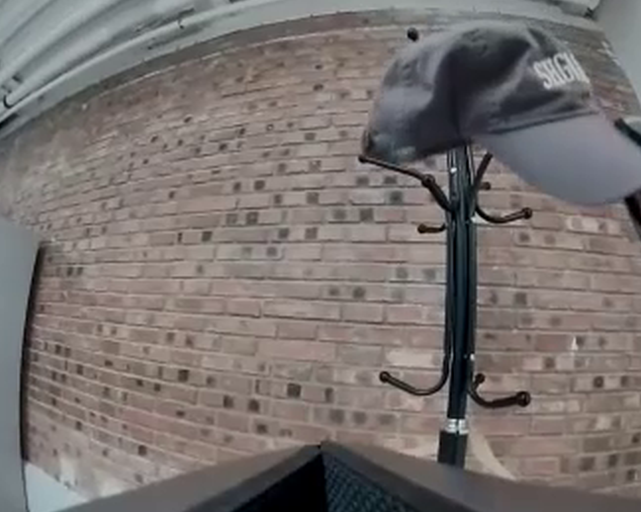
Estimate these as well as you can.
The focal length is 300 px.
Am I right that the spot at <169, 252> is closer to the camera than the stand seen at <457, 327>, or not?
no
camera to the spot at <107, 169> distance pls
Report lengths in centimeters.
127.6 centimeters
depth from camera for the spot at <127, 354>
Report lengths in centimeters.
96.7 centimeters
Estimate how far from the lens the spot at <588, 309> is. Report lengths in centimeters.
73.1 centimeters
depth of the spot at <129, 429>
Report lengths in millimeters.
879 millimeters
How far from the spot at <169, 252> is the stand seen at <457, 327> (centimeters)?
99.4 centimeters
